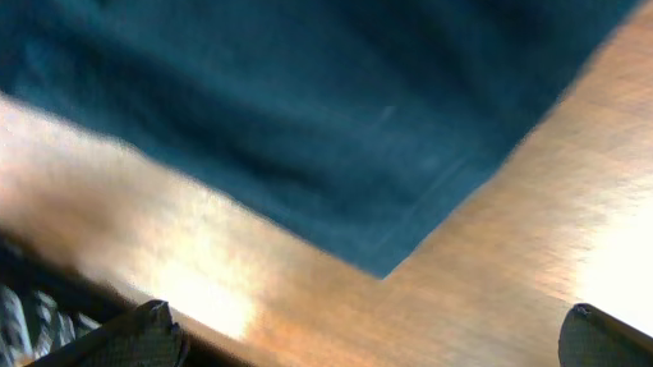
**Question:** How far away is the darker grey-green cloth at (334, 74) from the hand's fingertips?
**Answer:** 10.7 cm

